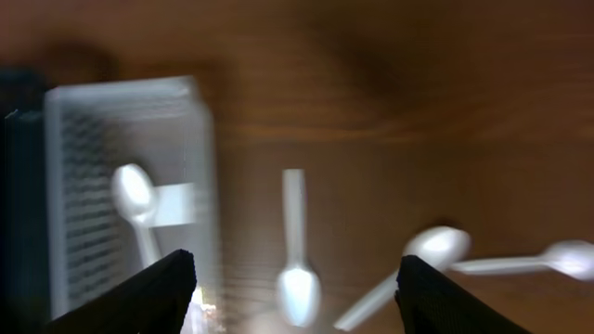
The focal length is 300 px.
Lateral offset direction of the white spoon located at (568,258) relative to the TCP: left or right?
=> right
What is the projected distance from the fingertips to the white spoon located at (568,258) along the approach direction in inches? A rough figure will do. Spell it out.
=> seven inches
How far ahead of your fingertips is the spoon handle located at (293,180), counting only the way the gripper faces in inches? A rough figure will do. Spell it out.
=> nine inches
Within 1 inch, is the end effector aimed at the spoon handle located at (293,180)?
=> no
